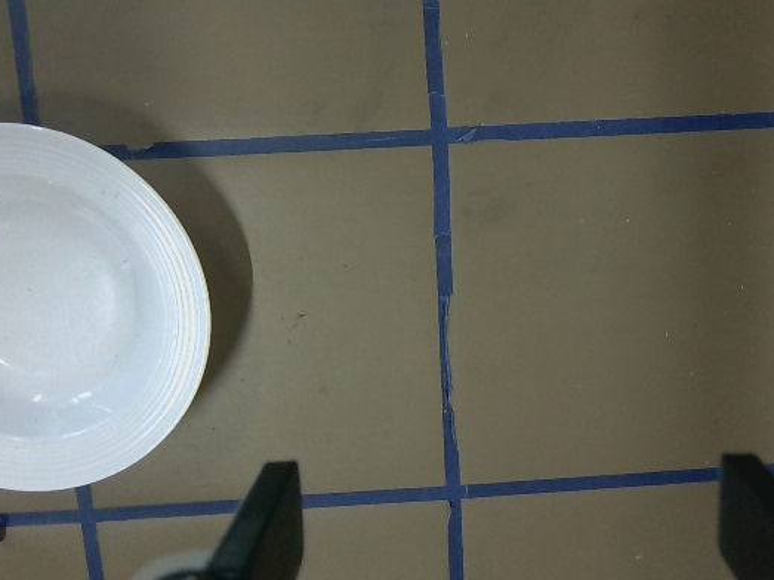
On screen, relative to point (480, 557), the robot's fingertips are higher.
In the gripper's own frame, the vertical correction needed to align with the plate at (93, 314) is 1.1 in down.
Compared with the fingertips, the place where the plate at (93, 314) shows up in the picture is higher.
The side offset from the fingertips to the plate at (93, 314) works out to 9.4 in left.
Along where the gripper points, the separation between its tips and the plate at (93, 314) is 10.5 in.
